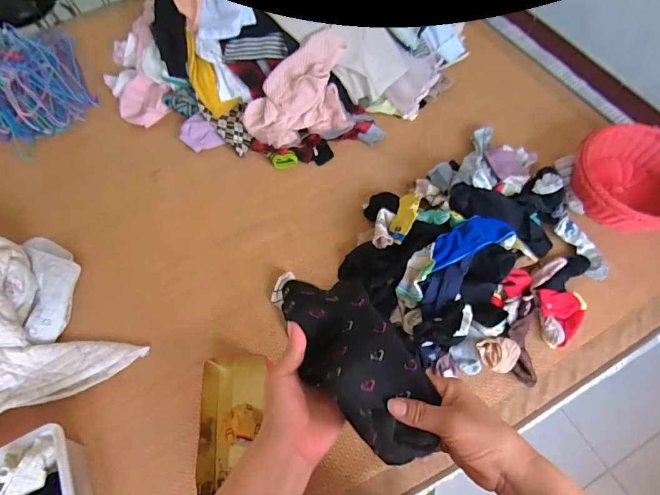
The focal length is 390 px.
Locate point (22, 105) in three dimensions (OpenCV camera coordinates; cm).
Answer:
(-87.4, -40.4, 109.4)

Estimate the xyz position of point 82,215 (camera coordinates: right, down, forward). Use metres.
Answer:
(-0.655, -0.085, 1.020)

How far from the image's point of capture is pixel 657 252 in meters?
0.890

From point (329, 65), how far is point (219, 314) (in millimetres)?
688

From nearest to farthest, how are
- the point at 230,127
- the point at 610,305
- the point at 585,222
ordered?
1. the point at 610,305
2. the point at 585,222
3. the point at 230,127

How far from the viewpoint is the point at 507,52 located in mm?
1192

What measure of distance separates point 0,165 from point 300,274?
95.5 centimetres

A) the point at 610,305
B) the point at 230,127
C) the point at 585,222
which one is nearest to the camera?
the point at 610,305

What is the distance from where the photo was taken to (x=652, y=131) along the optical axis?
0.937 meters

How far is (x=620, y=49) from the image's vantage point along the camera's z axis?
4.922 ft

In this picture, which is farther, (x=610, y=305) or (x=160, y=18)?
(x=160, y=18)

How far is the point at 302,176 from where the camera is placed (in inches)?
41.02

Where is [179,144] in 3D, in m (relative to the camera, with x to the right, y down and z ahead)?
(-0.430, -0.296, 1.102)

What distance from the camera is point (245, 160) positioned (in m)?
1.074

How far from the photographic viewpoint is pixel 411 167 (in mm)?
1022

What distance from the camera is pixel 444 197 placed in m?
0.918

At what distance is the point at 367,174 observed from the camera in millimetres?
1027

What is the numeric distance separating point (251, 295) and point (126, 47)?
93.0 cm

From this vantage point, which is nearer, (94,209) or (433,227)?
(433,227)

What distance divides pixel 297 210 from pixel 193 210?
10.77 inches

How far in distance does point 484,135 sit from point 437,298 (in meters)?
0.505

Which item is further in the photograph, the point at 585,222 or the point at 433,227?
the point at 585,222

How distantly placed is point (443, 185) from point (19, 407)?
103.6 centimetres
